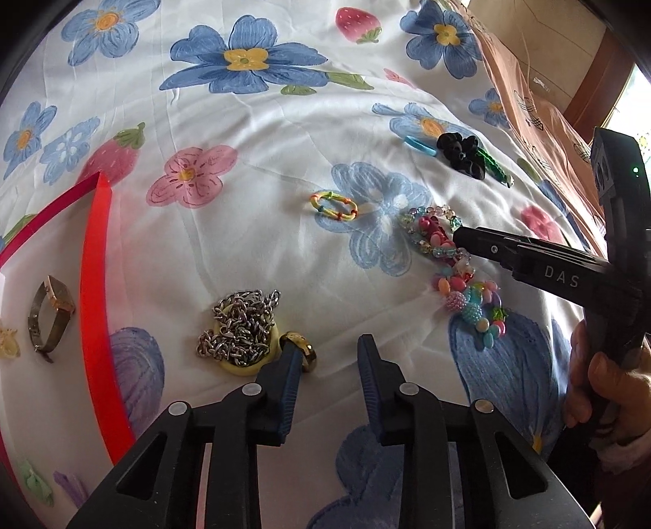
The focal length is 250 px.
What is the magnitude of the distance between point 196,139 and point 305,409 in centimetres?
24.1

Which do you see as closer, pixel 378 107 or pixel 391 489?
pixel 391 489

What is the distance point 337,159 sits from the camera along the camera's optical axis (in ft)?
0.663

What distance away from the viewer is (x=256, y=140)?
0.197 metres

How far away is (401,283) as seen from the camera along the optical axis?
0.155m

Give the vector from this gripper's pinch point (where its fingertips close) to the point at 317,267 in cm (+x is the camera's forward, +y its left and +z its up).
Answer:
(2.0, 0.7, 4.1)

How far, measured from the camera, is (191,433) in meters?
0.057

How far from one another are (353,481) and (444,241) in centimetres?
16.2

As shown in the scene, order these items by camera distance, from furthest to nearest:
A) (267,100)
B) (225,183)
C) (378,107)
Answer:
(378,107) > (267,100) > (225,183)

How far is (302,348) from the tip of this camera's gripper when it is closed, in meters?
0.018

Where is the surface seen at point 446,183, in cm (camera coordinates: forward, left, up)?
(21.8, -11.5, 9.4)

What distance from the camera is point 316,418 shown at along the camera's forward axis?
0.104m

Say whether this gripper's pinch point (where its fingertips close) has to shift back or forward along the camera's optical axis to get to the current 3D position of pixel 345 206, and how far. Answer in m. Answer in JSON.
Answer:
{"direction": "forward", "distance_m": 0.048}

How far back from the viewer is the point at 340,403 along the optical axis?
4.30 inches

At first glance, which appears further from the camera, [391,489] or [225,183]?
[225,183]

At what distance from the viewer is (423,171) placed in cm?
22.0

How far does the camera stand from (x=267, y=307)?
5.14 inches

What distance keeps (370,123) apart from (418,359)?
9.57 inches

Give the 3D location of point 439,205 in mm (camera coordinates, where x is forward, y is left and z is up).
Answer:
(205, -98, 66)

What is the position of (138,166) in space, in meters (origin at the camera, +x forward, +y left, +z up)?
(0.169, 0.181, 0.106)

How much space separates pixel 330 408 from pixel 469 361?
0.086 metres

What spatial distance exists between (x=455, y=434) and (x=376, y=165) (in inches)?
8.33

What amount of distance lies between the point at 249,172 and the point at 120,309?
0.139m

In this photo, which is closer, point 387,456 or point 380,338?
point 387,456

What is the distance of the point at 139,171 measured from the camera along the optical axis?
0.550ft

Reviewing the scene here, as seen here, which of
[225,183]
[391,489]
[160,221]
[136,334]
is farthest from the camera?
[225,183]

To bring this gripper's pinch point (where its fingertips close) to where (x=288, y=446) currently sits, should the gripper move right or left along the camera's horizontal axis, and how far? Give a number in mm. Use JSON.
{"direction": "left", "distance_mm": 19}
